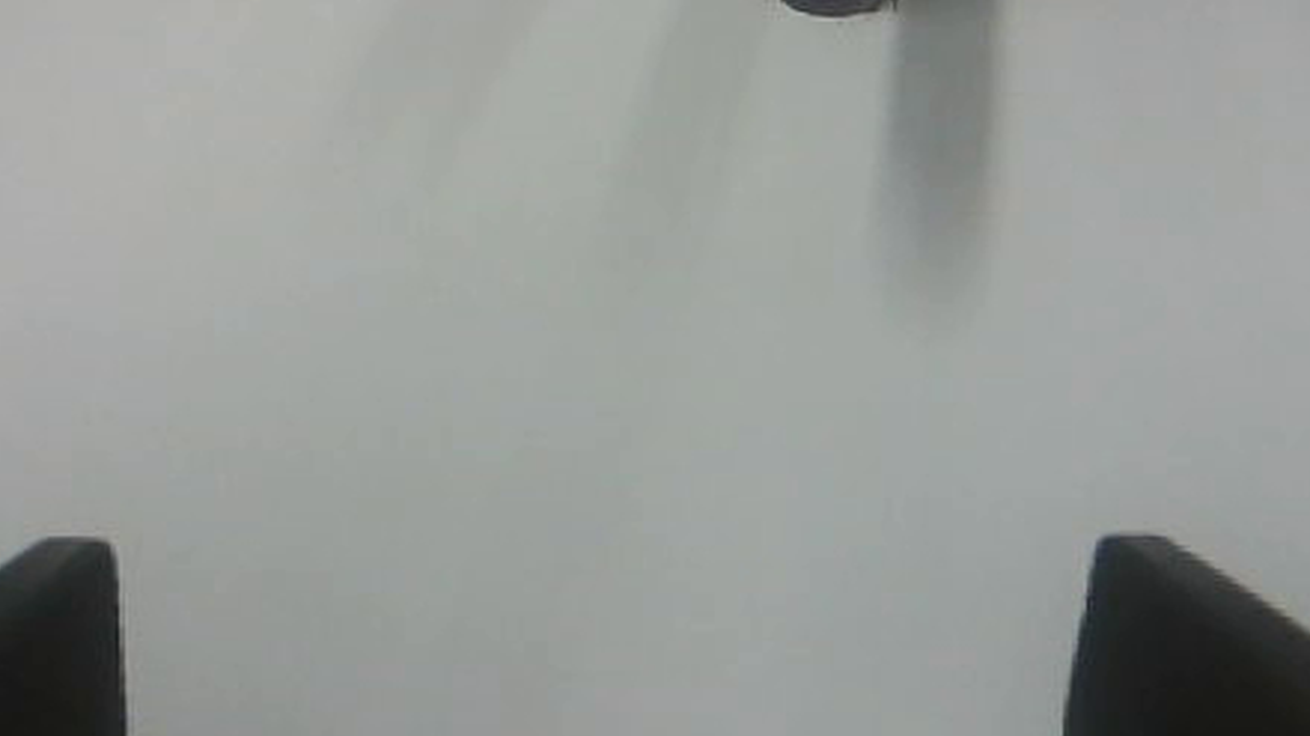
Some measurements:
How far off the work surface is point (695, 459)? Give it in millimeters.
0 mm
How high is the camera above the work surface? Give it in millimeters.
339 mm
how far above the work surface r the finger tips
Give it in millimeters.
225 mm
